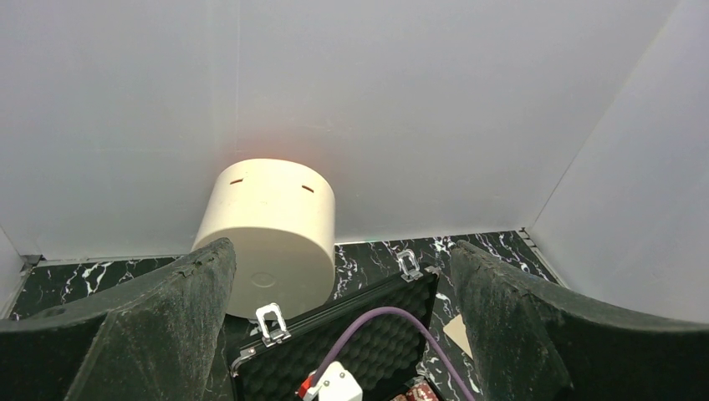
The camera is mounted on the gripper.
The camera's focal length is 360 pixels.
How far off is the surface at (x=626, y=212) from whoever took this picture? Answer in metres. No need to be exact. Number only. 0.76
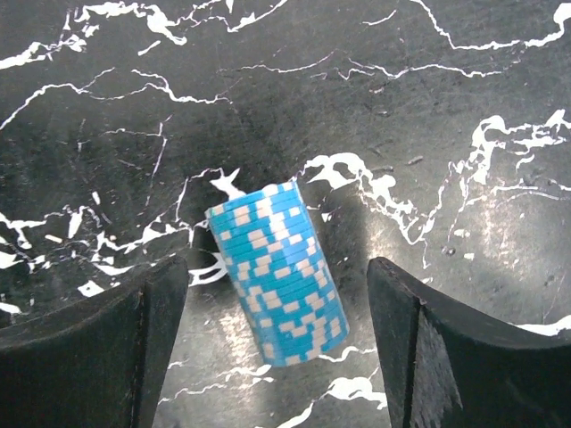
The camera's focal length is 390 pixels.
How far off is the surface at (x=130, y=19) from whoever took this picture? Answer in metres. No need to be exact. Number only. 0.18
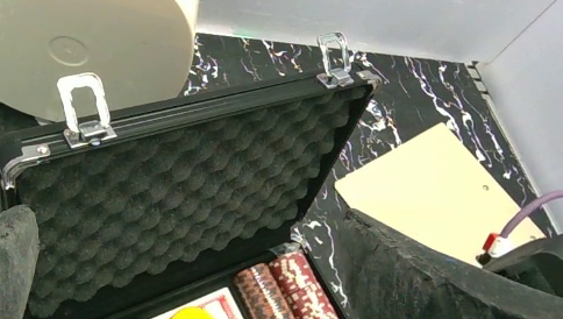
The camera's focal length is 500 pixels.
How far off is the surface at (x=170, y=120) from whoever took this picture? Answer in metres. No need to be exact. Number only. 0.31
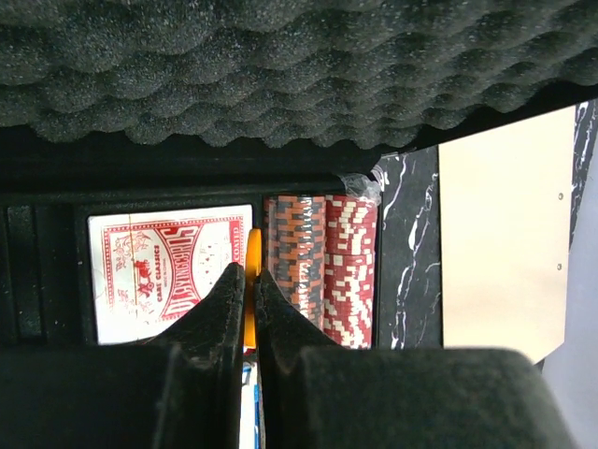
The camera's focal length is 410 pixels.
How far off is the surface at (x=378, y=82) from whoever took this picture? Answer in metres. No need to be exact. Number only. 0.16
